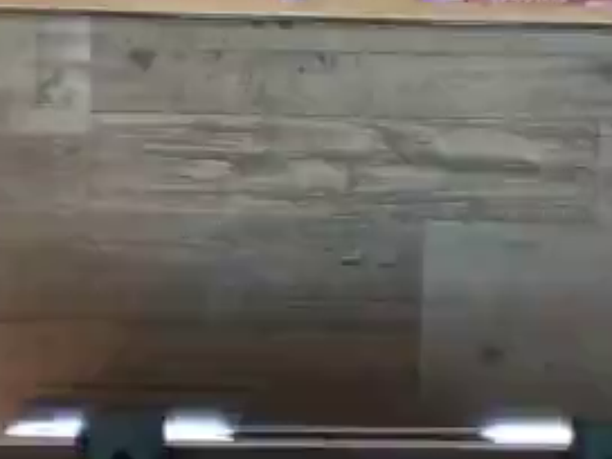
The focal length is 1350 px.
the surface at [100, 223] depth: 1.007 meters
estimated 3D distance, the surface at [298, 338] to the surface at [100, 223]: 0.171 meters
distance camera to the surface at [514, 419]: 1.005 meters
